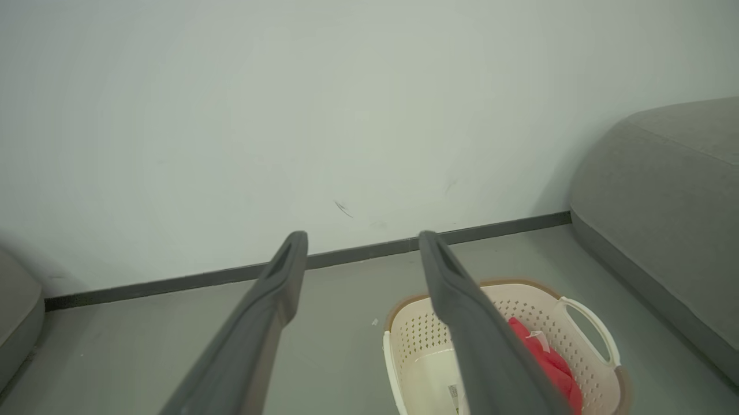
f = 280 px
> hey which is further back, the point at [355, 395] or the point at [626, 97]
The point at [626, 97].
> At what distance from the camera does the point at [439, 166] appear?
Approximately 61.1cm.
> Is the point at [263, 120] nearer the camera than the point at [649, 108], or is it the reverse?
The point at [263, 120].
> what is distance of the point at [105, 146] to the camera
Approximately 49.5cm.
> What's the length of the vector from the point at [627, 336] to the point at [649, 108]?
Approximately 48.3cm.
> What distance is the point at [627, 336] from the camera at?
Approximately 50.2cm.
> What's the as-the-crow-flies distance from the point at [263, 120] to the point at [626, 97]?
Approximately 73.4cm.
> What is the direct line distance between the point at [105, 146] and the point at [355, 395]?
Approximately 62.4cm.
